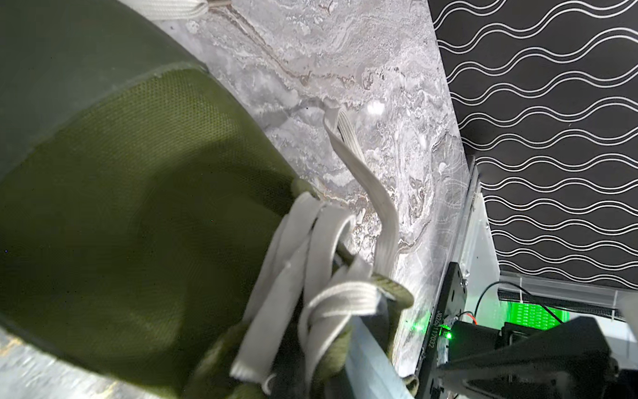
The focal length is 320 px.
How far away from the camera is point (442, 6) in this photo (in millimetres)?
432

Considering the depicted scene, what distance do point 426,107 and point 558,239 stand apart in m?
0.395

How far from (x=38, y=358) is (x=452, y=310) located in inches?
16.58

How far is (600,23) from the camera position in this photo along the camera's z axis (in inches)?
14.19

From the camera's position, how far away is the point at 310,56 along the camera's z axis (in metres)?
0.216

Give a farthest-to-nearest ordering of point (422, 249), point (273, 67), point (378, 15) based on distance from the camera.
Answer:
point (422, 249)
point (378, 15)
point (273, 67)

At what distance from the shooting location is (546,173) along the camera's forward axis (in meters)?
0.506

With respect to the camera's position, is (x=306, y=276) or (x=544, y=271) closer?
(x=306, y=276)

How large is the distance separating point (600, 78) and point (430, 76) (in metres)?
0.214

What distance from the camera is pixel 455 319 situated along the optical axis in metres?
0.413

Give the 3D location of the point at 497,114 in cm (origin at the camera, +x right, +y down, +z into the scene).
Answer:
(27.5, -12.4, 48.6)

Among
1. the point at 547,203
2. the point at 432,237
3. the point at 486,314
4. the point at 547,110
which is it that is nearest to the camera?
the point at 432,237

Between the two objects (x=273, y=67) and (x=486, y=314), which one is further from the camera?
(x=486, y=314)

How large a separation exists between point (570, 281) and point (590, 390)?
54.0 centimetres

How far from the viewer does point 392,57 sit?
0.308 meters

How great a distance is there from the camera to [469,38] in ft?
1.439

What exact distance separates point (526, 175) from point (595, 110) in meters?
0.132

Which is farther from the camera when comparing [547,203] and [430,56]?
[547,203]

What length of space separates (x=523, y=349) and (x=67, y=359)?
0.239m

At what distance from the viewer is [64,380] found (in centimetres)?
11.4

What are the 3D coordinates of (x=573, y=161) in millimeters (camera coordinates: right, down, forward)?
(378, -54, 474)

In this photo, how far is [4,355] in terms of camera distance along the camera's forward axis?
0.102 meters

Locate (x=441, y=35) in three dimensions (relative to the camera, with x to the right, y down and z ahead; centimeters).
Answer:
(17.8, -22.5, 45.5)
